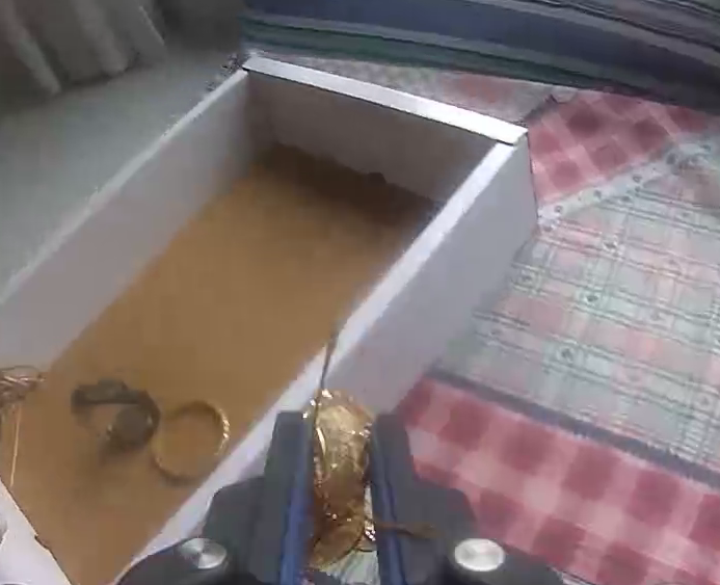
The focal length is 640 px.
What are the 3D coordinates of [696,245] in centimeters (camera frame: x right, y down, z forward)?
(26.3, -3.4, 45.0)

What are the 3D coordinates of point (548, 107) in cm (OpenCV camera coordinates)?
(18.0, -17.4, 57.1)

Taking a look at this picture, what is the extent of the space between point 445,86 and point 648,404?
390 millimetres

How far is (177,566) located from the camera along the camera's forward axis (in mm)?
74

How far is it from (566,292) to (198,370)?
29.8 centimetres

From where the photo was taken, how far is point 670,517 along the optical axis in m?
0.34

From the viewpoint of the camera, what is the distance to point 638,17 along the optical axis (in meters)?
0.51

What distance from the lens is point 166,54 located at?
893 millimetres

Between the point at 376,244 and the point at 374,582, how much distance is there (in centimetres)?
27.7

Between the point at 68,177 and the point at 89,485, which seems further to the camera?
the point at 68,177

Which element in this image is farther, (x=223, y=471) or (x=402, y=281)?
(x=402, y=281)

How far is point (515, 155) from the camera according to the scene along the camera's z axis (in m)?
0.43

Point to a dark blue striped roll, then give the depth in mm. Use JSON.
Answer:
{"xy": [712, 9], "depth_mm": 456}

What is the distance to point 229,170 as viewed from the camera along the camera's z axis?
63.3 cm

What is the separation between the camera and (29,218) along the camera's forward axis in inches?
29.38

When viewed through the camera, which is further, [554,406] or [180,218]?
[180,218]

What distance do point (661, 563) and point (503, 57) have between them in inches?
20.16

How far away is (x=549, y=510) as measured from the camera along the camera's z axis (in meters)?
0.37
